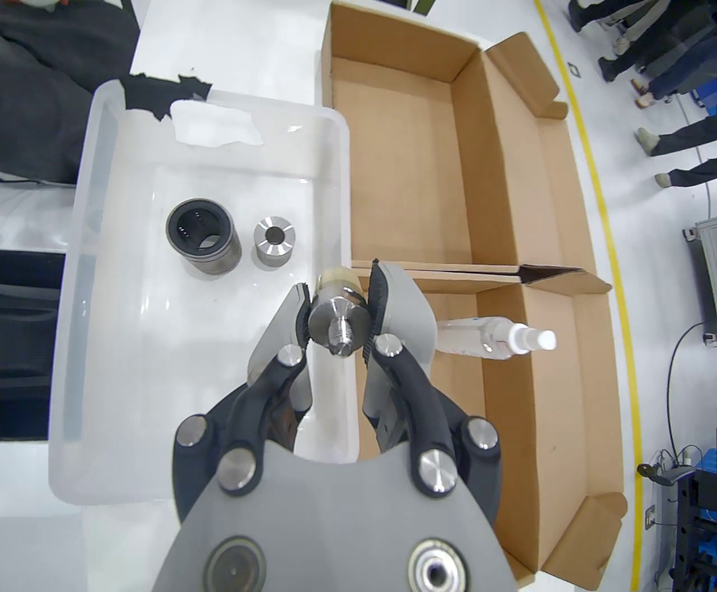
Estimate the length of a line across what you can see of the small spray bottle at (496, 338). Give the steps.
True size ≈ 3.9 cm
Edges: (496, 317), (496, 359)
Size in the image = 359 - 317 = 42 px
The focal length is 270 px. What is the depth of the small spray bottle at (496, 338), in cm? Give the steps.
Depth = focal length × true size / size in the image = 270 × 3.9 / 42 = 25.1 cm
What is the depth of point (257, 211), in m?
0.302
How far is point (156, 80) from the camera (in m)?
0.194
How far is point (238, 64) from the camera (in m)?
0.326
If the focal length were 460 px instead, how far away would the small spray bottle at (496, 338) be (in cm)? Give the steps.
Depth = focal length × true size / size in the image = 460 × 3.9 / 42 = 42.7 cm
